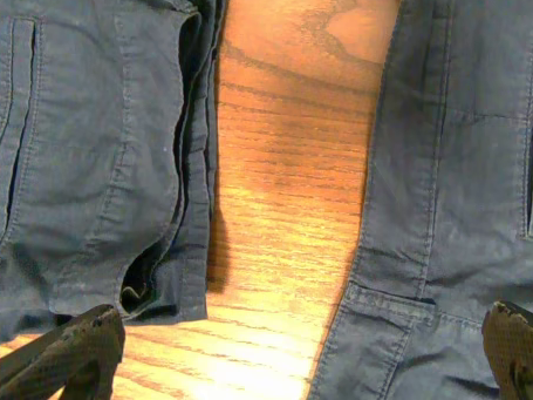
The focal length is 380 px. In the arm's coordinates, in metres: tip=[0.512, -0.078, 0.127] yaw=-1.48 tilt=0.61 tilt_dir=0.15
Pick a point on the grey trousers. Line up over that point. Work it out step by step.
Grey trousers: at (520, 202)
Where the gripper would land: (312, 281)
Error right in the image ≈ 0.123 m
Error up in the image ≈ 0.047 m
Image right, in the arm's axes = (cos(yaw), sin(yaw)) = (cos(-1.48), sin(-1.48)) = (0.091, -0.996)
Image up, in the arm's axes = (-sin(yaw), cos(yaw)) = (0.996, 0.091)
Move = error right · image right + error up · image up = 0.123 · (0.091, -0.996) + 0.047 · (0.996, 0.091) = (0.058, -0.118) m
Goal = tip + move = (0.512, -0.078) + (0.058, -0.118) = (0.570, -0.196) m
Distance to move = √(0.058² + (-0.118)²) = 0.131 m
Lined up before the move (within 0.02 m)? 0.131 ≥ 0.02, so no
